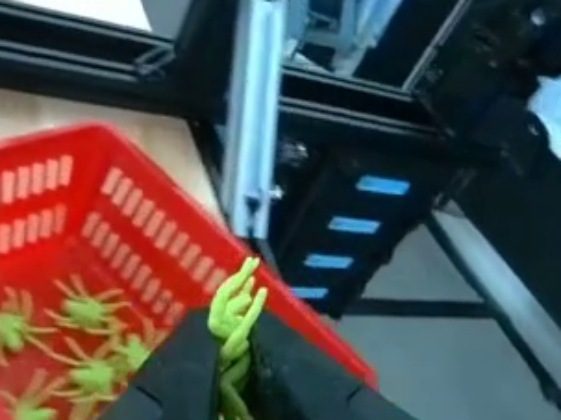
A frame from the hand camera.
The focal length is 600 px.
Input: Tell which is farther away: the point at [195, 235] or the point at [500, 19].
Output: the point at [500, 19]
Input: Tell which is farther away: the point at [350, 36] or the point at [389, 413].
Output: the point at [350, 36]
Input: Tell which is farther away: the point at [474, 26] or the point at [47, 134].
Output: the point at [474, 26]
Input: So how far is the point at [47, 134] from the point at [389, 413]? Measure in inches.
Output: approx. 7.6 inches
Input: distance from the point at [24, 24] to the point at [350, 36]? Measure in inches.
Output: approx. 66.1 inches
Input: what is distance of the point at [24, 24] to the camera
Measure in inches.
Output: approx. 14.1 inches
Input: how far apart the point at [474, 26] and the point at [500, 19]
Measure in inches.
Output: approx. 0.9 inches
